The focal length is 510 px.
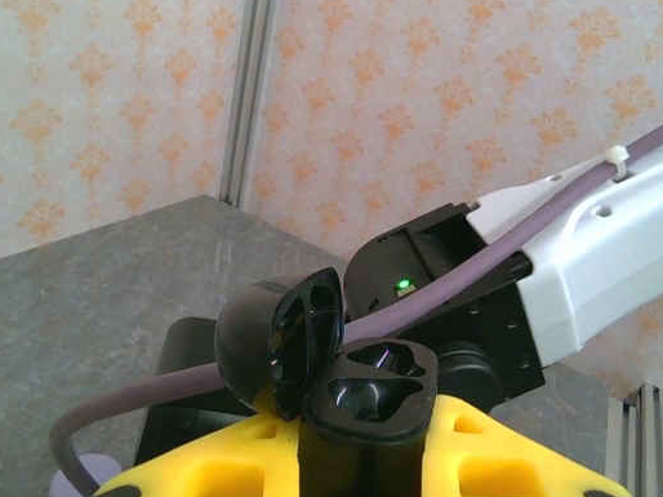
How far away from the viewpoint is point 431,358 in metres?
0.10

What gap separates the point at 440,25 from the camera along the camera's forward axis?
681mm

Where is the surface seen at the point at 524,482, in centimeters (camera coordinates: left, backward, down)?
(-2.6, -6.7, 3.2)

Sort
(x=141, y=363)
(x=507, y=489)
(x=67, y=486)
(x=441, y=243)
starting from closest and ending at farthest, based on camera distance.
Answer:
1. (x=507, y=489)
2. (x=441, y=243)
3. (x=67, y=486)
4. (x=141, y=363)

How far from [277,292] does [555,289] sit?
0.13 meters

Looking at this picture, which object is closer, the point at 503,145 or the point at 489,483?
the point at 489,483

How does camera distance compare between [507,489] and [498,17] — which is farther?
[498,17]

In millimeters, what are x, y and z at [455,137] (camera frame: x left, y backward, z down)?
(-178, -717, -159)

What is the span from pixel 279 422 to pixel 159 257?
2.144 feet

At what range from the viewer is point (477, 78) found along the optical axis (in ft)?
2.22

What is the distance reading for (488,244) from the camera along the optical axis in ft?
0.64

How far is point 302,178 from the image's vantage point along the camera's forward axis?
872mm

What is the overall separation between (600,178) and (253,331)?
16.5cm

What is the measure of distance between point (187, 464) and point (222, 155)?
87.1cm

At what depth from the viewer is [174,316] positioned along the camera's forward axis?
59.3cm

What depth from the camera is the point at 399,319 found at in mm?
171

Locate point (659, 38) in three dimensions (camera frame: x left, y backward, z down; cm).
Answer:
(-37.9, -56.4, -24.3)

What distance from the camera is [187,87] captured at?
2.517 feet

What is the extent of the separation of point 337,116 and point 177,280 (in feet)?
1.17

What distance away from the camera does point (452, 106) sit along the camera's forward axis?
0.71 metres

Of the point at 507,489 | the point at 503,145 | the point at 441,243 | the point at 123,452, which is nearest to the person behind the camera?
the point at 507,489

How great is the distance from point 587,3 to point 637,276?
53.8 centimetres

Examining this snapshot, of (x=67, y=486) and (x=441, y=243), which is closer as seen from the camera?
(x=441, y=243)
